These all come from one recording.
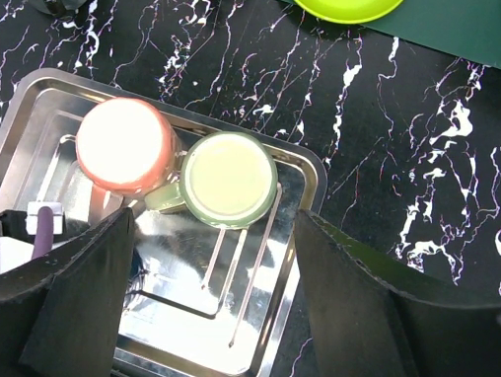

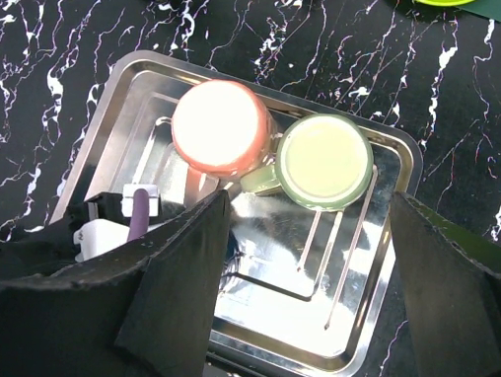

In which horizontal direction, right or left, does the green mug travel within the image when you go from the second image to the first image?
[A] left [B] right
[A] left

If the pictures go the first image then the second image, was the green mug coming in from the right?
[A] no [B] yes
[A] no

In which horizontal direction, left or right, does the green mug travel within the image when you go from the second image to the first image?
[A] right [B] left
[B] left

